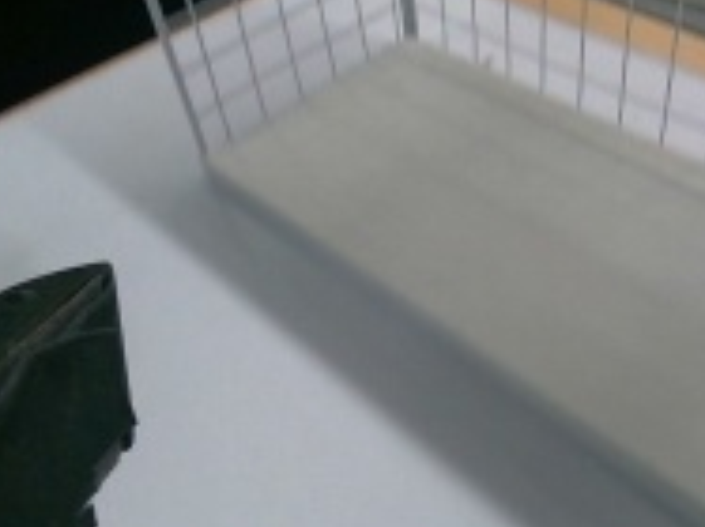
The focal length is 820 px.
the spot at pixel (190, 453) camera distance	0.329 m
the spot at pixel (393, 186) vs the spot at pixel (582, 261) nearer	the spot at pixel (582, 261)
the spot at pixel (405, 408) camera distance	0.326 m
